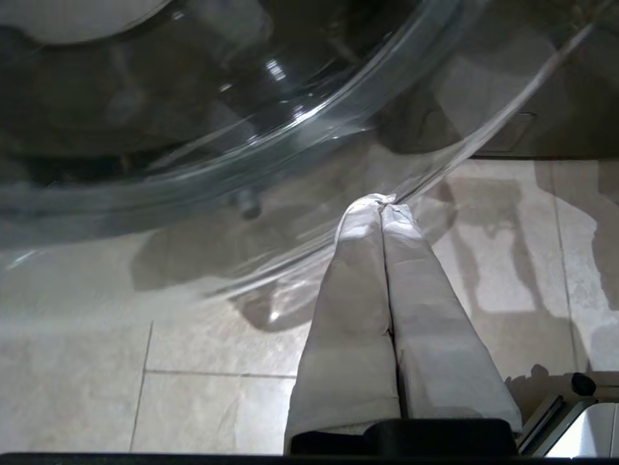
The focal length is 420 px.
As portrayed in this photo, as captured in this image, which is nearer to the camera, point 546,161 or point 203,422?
point 203,422

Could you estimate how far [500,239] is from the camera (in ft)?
2.349

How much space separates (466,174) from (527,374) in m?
0.358

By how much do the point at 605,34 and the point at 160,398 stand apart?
0.784m

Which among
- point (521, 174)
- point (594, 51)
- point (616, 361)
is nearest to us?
point (594, 51)

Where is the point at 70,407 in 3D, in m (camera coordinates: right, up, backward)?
(-0.370, -0.272, -0.673)

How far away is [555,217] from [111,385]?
2.612 ft

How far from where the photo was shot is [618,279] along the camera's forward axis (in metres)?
0.678

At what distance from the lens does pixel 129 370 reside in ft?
2.248

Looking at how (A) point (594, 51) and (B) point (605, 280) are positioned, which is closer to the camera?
(A) point (594, 51)

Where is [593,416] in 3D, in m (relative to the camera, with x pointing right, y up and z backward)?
(0.278, -0.180, -0.389)

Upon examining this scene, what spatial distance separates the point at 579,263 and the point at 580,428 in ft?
1.273

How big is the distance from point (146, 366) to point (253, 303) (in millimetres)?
191

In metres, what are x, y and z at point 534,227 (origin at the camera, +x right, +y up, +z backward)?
(0.397, 0.010, -0.719)

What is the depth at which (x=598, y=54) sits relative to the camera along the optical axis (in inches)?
19.80

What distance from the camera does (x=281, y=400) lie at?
0.658 metres

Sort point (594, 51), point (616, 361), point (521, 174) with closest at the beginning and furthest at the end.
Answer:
point (594, 51), point (616, 361), point (521, 174)

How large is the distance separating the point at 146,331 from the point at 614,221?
32.61 inches

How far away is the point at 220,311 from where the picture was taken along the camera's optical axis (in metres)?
0.711

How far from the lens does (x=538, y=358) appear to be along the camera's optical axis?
0.647m

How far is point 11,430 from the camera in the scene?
2.193 feet

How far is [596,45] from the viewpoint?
1.607 ft
